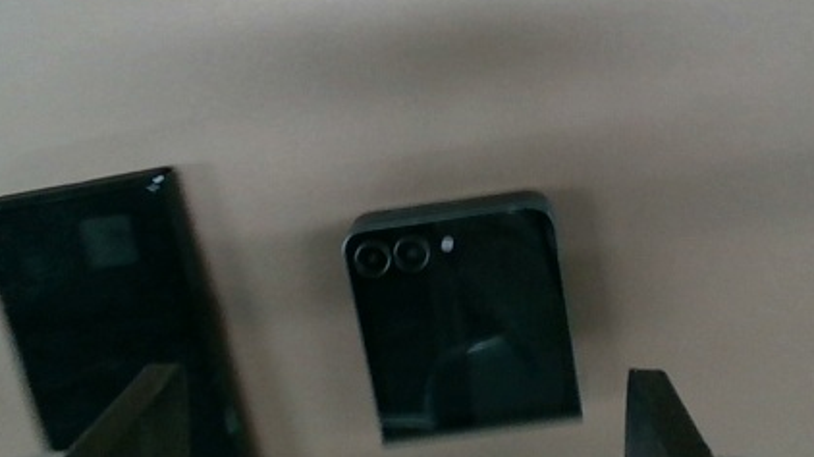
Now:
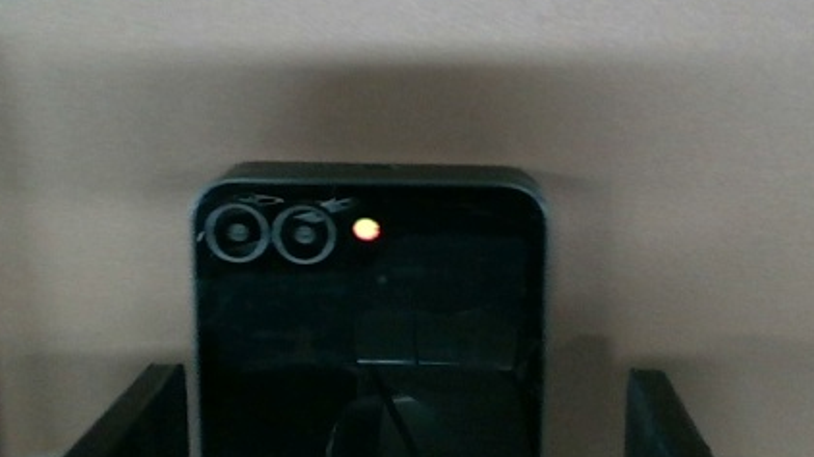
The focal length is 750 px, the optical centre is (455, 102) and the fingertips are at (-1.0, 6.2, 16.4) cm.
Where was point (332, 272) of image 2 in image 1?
[430, 275]
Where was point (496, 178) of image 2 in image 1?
[521, 198]
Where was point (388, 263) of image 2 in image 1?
[462, 264]
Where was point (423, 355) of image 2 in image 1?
[490, 317]
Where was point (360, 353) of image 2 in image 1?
[455, 320]
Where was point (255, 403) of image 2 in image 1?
[403, 350]
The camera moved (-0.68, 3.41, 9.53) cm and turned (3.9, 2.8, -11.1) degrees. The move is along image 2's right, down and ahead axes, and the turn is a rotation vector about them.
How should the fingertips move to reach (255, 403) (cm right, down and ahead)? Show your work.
In image 1: (403, 350)
Lens distortion: small
Corrected for the turn = (403, 350) rotated by (-3.9, -2.8, 11.1) degrees = (311, 391)
Disparity in x = 311 - 255 = 56 px
Pixels from centre = 311 - 455 = -144 px
Depth = (focal length * move right - pixels from centre * move ahead) / disparity = (750 * (-0.68) - (-144) * 9.53) / 56 = (-510 - (-1372.32)) / 56 = 862.32 / 56 = 15.4 cm
Right of the camera = (x - centre x) * depth / focal length = (255 - 455) * 15.4 / 750 = -4.1 cm
Down from the camera = (y - centre y) * depth / focal length = (403 - 102) * 15.4 / 750 = 6.2 cm
From the fingertips = (right, down, depth) - fingertips = (-4.1, 6.2, 15.4) - (-1.0, 6.2, 16.4) = (-3.1, 0.0, -1.0) cm
Would the fingertips close on that exact spot? maybe
